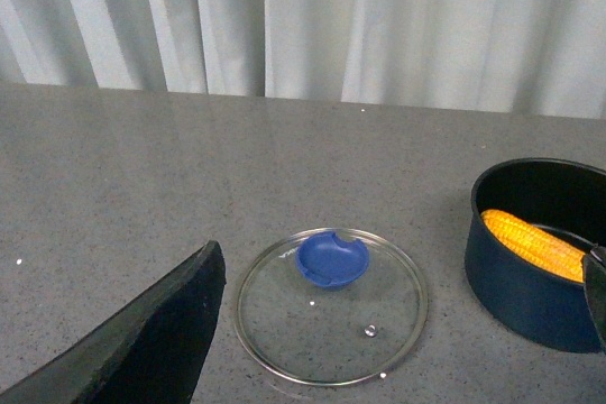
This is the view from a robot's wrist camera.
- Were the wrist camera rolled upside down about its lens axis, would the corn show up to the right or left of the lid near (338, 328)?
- left
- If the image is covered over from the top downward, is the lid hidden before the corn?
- no
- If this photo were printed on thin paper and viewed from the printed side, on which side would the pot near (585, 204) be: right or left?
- right
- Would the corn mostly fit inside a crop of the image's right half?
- yes
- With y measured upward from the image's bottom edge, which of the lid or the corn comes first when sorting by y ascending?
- the lid
